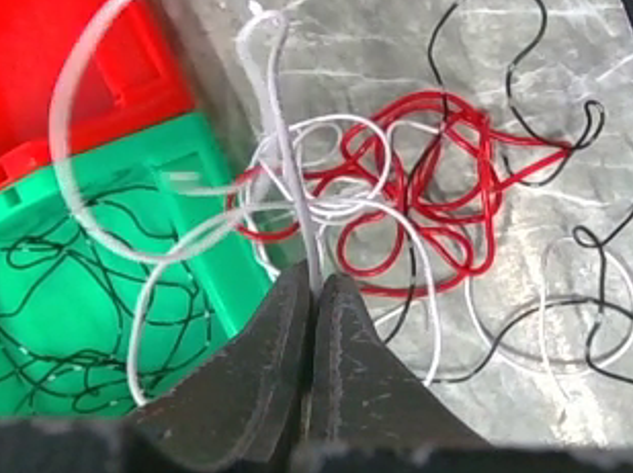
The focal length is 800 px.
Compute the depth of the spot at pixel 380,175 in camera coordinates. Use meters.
0.324 meters from the camera.
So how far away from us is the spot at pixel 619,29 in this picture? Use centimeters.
The spot at pixel 619,29 sits about 28.3 centimeters away.
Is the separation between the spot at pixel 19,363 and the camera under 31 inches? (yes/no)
Yes
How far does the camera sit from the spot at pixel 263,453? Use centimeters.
7.1 centimeters or so.
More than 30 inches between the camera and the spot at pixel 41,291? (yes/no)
No
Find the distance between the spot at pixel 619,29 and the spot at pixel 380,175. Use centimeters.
About 10.6 centimeters, straight-line.
